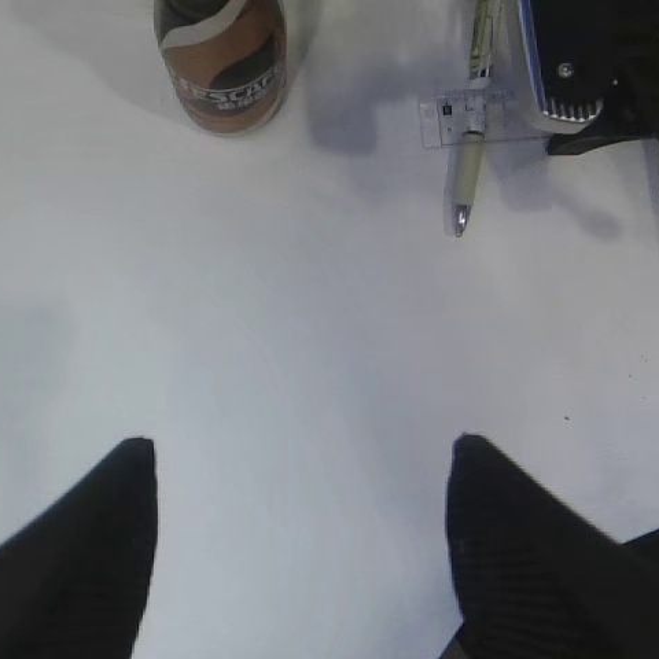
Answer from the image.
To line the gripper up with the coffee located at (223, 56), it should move 0.030 m left and 0.069 m up.
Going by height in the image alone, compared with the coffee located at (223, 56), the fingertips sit lower.
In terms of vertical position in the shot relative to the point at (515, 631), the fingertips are further up.
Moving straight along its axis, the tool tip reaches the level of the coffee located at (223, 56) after 0.192 m.
